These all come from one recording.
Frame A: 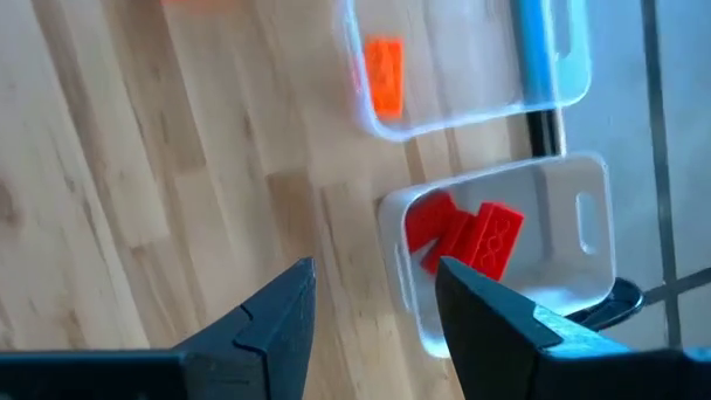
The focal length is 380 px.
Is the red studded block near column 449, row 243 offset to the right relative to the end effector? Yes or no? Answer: yes
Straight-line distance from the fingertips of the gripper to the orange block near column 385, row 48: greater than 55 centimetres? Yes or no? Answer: no
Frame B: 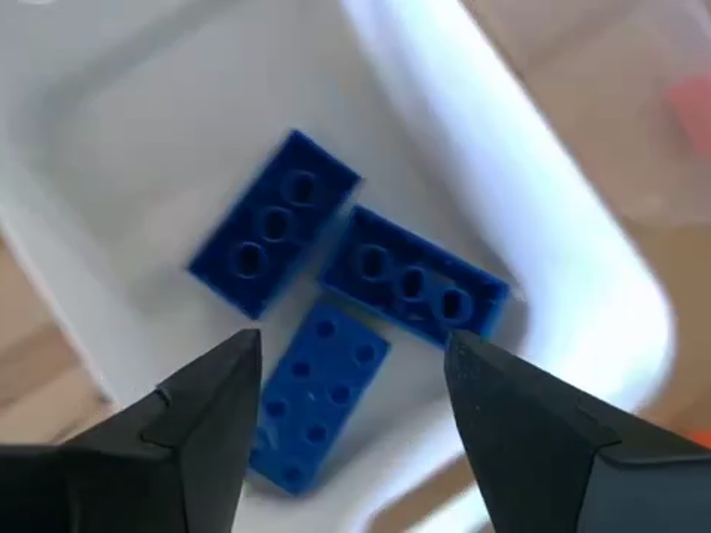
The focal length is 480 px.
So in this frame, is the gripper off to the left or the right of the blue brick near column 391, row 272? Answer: left
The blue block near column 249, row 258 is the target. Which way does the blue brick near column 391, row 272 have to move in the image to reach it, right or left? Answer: left
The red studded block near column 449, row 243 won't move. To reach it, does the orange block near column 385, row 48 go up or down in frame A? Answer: down
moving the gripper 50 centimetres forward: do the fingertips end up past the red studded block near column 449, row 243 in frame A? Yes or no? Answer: yes
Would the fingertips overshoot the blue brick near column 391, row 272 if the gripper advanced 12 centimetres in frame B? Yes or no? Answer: yes
